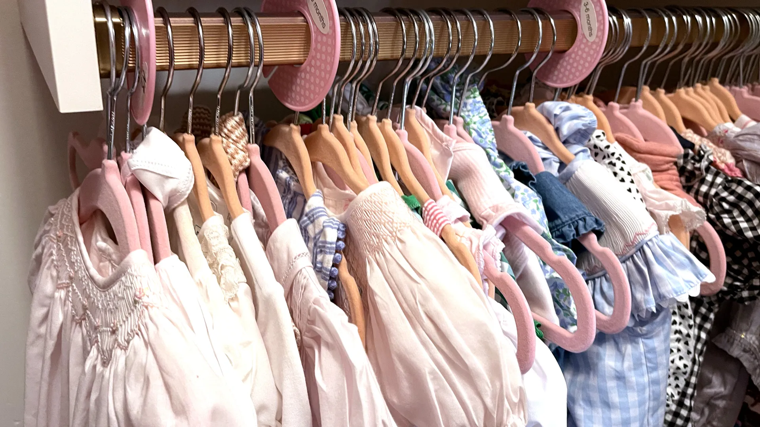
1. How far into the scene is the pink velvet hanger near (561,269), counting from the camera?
75.1 centimetres
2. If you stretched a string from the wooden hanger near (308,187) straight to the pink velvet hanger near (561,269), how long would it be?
23.7 centimetres
